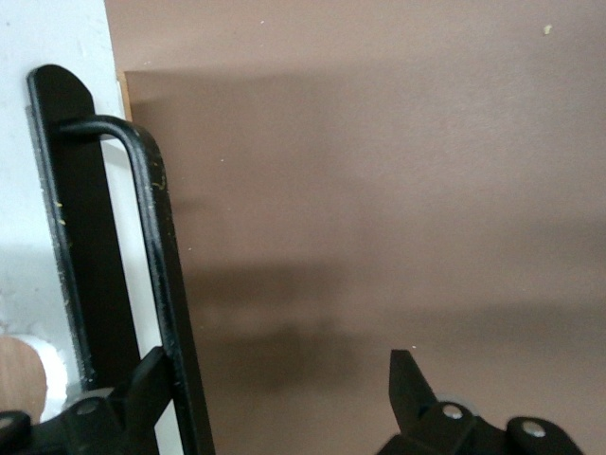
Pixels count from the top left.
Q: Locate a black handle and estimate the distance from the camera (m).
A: x=156, y=275, 0.136 m
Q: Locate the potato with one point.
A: This photo doesn't show any potato.
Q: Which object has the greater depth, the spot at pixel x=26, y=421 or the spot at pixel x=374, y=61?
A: I think the spot at pixel x=374, y=61.
